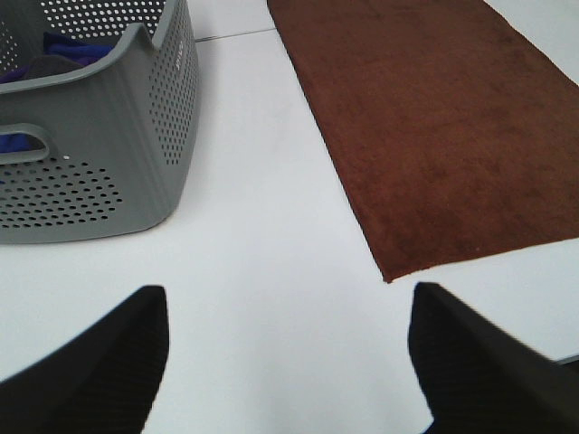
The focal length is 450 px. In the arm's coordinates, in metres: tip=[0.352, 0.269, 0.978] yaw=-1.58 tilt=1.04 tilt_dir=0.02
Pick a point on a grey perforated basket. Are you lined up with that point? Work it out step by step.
Grey perforated basket: at (109, 154)
Going straight down, the gripper lands: below the image
Error right in the image ≈ -0.148 m
Error up in the image ≈ 0.206 m
Image right, in the arm's axes = (cos(yaw), sin(yaw)) = (cos(-1.58), sin(-1.58)) = (-0.009, -1.000)
Image up, in the arm's axes = (-sin(yaw), cos(yaw)) = (1.000, -0.009)
Move = error right * image right + error up * image up = -0.148 * (-0.009, -1.000) + 0.206 * (1.000, -0.009) = (0.207, 0.146) m
Goal = tip + move = (0.352, 0.269) + (0.207, 0.146) = (0.559, 0.415) m
Distance to move = sqrt(0.207^2 + 0.146^2) = 0.253 m
Lined up (within 0.02 m)? 0.253 >= 0.02, so no
